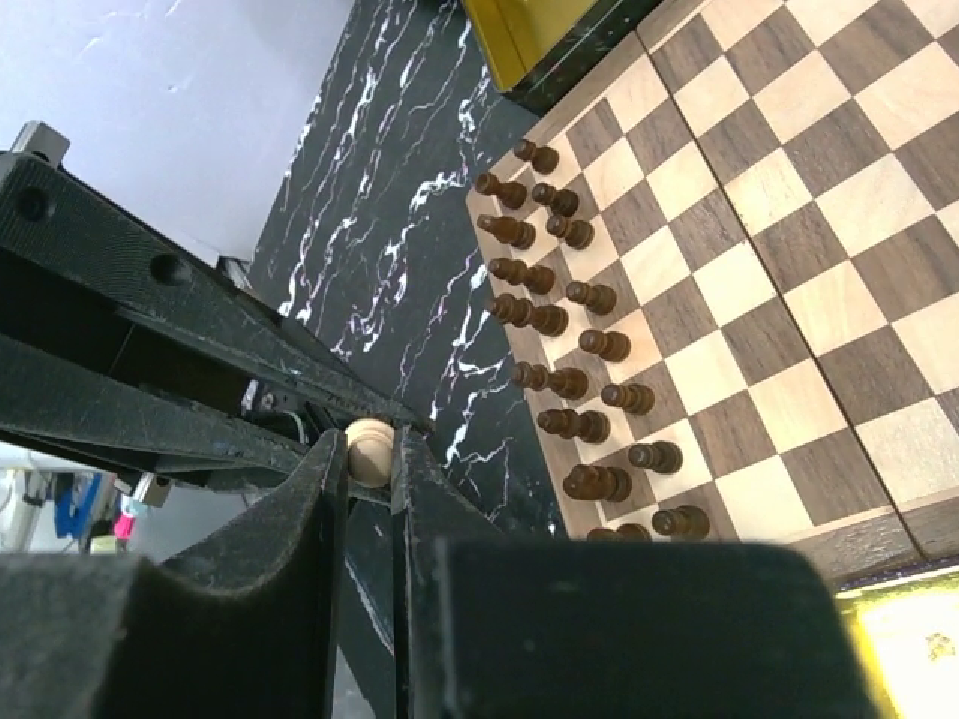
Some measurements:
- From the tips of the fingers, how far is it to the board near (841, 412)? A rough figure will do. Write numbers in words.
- Eight inches
